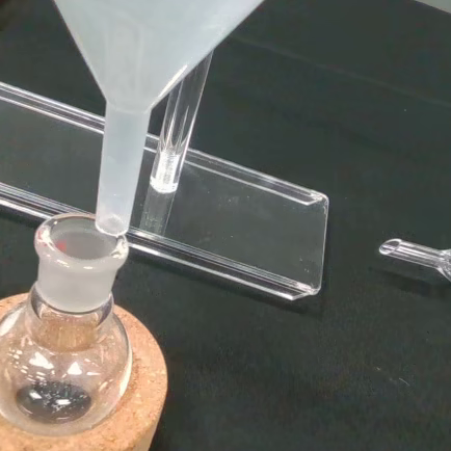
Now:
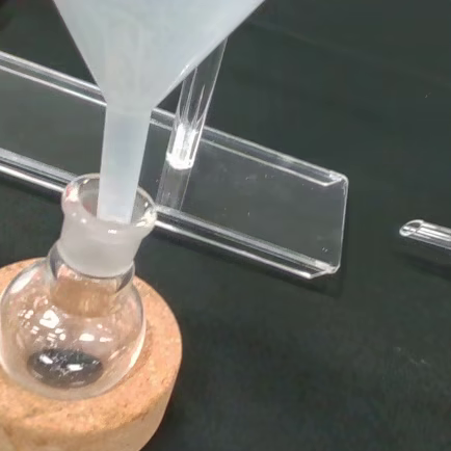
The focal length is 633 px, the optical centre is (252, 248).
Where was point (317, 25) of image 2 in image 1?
[298, 39]
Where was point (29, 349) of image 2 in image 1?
[19, 387]
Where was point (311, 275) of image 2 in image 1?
[293, 297]
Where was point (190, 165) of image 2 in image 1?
[174, 189]
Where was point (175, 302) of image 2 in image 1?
[160, 329]
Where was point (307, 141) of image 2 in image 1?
[288, 160]
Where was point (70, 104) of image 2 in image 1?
[54, 129]
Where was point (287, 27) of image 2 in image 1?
[268, 42]
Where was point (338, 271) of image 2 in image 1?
[319, 292]
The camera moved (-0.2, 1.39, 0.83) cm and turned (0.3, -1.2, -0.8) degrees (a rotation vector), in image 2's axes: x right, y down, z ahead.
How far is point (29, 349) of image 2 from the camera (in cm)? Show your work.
Match in image 1: (19, 387)
Lens distortion: small
Corrected for the turn = (19, 387) rotated by (-0.3, 1.2, 0.8) degrees = (32, 386)
Disparity in y = 386 - 349 = 37 px
Pixels from centre = 386 - 248 = 138 px
Depth = (focal length × move down - pixels from centre × move ahead) / disparity = (633 × 1.39 - 138 × 0.83) / 37 = (879.87 - 114.54) / 37 = 765.33 / 37 = 20.7 cm
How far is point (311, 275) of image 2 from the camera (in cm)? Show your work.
Match in image 1: (293, 297)
Lens distortion: small
Corrected for the turn = (293, 297) rotated by (-0.3, 1.2, 0.8) degrees = (306, 301)
Disparity in y = 301 - 275 = 26 px
Pixels from centre = 301 - 248 = 53 px
Depth = (focal length × move down - pixels from centre × move ahead) / disparity = (633 × 1.39 - 53 × 0.83) / 26 = (879.87 - 43.99) / 26 = 835.88 / 26 = 32.1 cm
